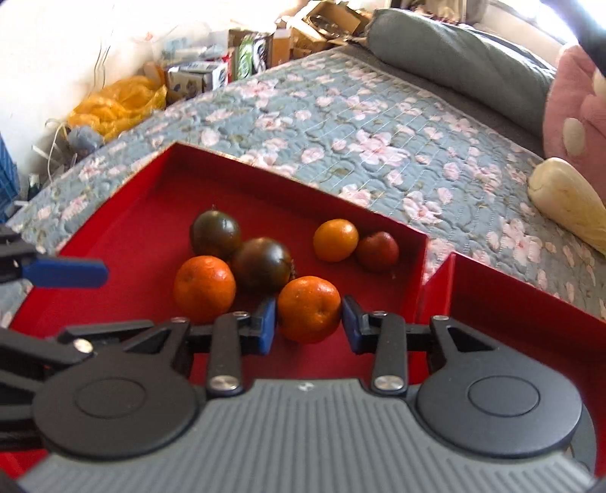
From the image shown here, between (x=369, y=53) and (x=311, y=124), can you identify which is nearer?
(x=311, y=124)

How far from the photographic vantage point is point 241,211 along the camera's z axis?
0.746 feet

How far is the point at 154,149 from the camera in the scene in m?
0.27

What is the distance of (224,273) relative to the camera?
15.8 centimetres

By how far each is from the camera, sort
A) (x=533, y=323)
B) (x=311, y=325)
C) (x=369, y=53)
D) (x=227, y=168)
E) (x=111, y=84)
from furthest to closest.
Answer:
1. (x=111, y=84)
2. (x=369, y=53)
3. (x=227, y=168)
4. (x=533, y=323)
5. (x=311, y=325)

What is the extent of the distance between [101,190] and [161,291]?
5.56 inches

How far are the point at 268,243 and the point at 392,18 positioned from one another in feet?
2.05

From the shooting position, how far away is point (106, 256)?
183 mm

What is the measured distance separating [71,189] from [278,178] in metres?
0.24

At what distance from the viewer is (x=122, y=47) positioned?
77.8 centimetres

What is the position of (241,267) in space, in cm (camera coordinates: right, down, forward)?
(-4.1, 2.1, 17.0)

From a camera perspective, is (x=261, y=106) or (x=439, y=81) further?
(x=439, y=81)

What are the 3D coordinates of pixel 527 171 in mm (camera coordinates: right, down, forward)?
(355, -99, 343)

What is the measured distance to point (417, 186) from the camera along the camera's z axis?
0.28 meters

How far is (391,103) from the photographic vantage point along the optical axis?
0.40m

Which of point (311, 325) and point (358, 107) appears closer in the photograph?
point (311, 325)

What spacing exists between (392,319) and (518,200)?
1.084ft

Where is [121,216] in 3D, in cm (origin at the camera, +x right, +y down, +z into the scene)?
(-15.9, -1.4, 20.3)

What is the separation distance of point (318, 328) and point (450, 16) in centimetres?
217.0

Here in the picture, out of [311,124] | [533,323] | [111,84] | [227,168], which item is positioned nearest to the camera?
[533,323]

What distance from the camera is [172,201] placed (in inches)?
8.84

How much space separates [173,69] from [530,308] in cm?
120.3

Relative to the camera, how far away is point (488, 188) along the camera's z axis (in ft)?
0.98
